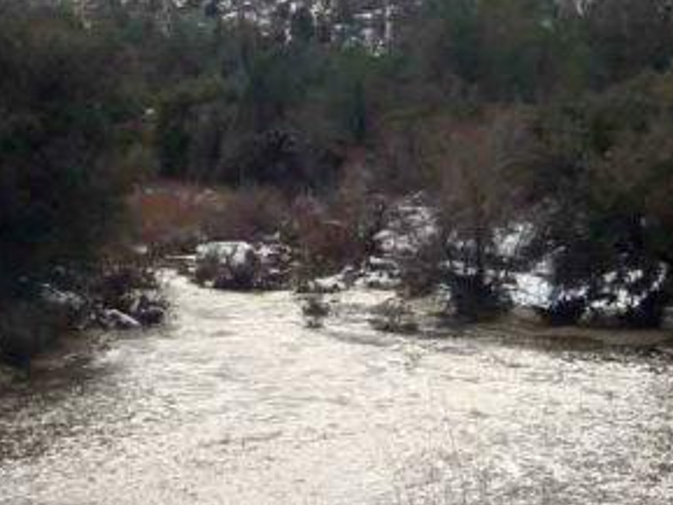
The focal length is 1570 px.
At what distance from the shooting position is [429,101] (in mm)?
58015

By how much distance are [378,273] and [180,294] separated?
232 inches

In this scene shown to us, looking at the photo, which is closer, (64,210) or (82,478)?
(82,478)

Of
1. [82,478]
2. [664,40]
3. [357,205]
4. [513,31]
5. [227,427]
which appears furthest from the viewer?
[513,31]

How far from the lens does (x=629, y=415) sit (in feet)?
71.1

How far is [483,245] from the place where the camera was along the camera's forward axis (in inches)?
1368

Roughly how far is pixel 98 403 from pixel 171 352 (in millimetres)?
5415

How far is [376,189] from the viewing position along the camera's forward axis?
47.3m

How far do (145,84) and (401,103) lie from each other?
31284mm

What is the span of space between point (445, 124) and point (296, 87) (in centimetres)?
1779

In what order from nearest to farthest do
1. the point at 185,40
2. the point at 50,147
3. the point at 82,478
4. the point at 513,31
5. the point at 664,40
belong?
1. the point at 82,478
2. the point at 50,147
3. the point at 664,40
4. the point at 513,31
5. the point at 185,40

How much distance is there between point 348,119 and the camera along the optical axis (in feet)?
201

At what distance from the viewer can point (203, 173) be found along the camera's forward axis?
6057 cm

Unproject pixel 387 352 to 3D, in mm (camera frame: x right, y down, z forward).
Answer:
(906, 1792, 28046)

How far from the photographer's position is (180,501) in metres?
16.1

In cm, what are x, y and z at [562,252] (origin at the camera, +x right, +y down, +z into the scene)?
(484, 2, 3419)

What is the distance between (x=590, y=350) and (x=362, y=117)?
33.0 meters

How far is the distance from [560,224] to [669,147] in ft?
13.9

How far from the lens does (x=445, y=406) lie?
22237 millimetres

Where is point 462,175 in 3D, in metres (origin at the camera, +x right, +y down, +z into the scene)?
(2.76, -1.68, 35.13)

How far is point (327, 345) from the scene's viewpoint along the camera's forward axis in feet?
93.7

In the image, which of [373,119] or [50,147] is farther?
[373,119]

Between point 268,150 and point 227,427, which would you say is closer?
point 227,427
